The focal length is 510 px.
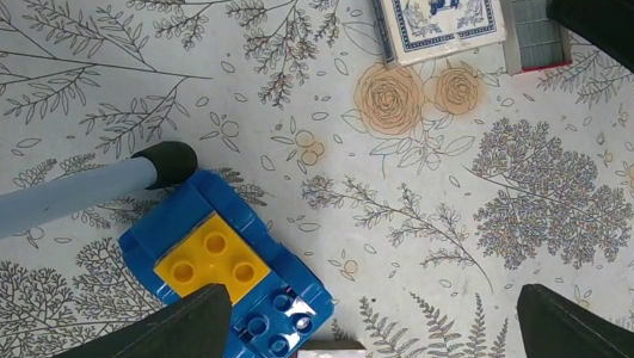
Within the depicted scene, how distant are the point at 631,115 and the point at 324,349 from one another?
24.5 centimetres

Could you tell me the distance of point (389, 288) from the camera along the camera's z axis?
11.07 inches

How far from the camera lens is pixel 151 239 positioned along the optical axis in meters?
0.22

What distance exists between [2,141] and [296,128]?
0.13m

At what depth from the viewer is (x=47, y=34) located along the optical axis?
24.3cm

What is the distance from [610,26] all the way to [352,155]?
5.94 inches

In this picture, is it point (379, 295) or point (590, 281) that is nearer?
point (379, 295)

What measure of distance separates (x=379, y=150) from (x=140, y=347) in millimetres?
198

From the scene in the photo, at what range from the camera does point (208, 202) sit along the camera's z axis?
0.22m

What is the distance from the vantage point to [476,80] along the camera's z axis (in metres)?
0.29

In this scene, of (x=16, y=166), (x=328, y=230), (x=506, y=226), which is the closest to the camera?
(x=16, y=166)

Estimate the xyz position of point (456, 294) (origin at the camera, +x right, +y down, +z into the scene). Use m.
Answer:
(0.082, 0.068, 0.291)

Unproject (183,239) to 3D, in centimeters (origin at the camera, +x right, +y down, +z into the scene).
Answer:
(-5.2, 2.4, 21.0)

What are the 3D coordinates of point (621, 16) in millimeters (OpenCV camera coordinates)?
(156, -84, 251)

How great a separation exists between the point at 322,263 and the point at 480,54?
14.7 centimetres

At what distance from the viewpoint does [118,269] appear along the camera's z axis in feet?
0.82

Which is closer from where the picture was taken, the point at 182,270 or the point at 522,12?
the point at 182,270

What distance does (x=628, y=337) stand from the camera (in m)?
0.09

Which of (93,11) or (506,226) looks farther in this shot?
(506,226)

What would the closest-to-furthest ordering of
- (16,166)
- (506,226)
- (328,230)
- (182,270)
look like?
1. (182,270)
2. (16,166)
3. (328,230)
4. (506,226)

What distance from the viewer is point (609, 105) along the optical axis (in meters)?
0.31

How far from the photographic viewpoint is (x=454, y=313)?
29.1 cm

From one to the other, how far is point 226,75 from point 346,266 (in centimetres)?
11.4
